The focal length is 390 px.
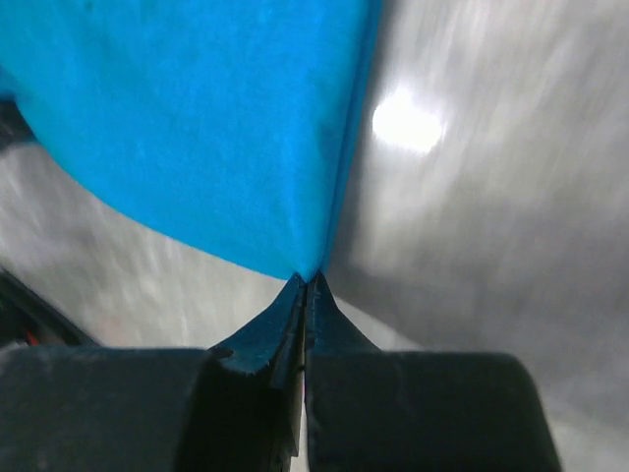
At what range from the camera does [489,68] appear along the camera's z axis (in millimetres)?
93

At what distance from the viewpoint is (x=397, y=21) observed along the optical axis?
0.10m

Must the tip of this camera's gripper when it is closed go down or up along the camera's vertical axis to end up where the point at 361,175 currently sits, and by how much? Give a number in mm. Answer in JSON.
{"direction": "up", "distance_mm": 37}

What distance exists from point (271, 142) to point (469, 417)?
0.361 ft

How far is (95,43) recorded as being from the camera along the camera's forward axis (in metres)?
0.15

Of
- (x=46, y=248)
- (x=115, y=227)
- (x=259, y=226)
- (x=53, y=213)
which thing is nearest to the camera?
(x=259, y=226)

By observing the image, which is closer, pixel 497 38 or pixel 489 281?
pixel 497 38

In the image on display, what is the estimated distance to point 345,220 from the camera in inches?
5.32

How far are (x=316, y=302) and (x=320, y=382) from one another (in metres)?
0.08

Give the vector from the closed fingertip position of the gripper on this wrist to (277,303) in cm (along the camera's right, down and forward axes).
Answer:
(-0.7, 0.1, -4.0)

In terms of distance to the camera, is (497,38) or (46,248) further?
(46,248)

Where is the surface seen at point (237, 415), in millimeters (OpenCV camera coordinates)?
(-10, 22, 47)

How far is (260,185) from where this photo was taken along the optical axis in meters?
0.14

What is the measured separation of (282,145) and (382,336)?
0.08 metres

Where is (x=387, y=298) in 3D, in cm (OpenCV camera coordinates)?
(2.4, 2.3, 14.1)

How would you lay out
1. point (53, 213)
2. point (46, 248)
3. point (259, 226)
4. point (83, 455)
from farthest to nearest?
point (46, 248), point (53, 213), point (259, 226), point (83, 455)

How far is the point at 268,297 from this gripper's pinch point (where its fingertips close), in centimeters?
3.5

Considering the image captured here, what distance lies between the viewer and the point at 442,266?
0.12 meters

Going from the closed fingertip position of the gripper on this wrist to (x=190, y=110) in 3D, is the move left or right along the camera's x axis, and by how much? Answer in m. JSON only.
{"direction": "left", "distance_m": 0.043}

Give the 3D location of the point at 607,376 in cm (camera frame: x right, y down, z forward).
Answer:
(8.3, 4.1, 11.2)

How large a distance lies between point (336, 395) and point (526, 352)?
4.45 inches

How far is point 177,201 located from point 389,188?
94mm

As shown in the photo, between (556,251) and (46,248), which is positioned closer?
(556,251)

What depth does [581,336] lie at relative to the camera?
0.11m

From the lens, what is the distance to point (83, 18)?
14.9 cm

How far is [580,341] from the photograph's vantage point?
111mm

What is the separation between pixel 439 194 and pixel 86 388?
10.1 cm
